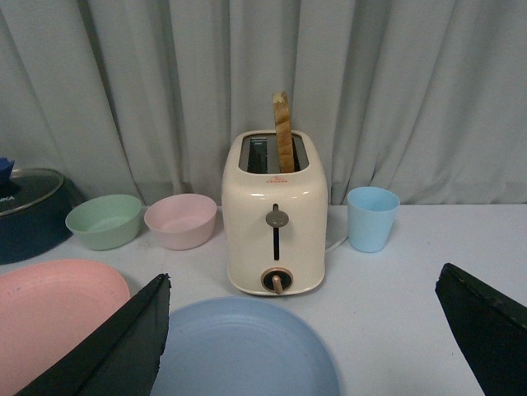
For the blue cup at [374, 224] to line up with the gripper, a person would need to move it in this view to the left.
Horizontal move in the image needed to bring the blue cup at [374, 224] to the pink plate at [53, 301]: left.
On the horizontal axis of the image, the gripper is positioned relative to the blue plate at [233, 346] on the right.
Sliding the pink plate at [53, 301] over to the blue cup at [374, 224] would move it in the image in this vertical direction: up.
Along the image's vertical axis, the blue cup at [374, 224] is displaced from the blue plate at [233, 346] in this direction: up.
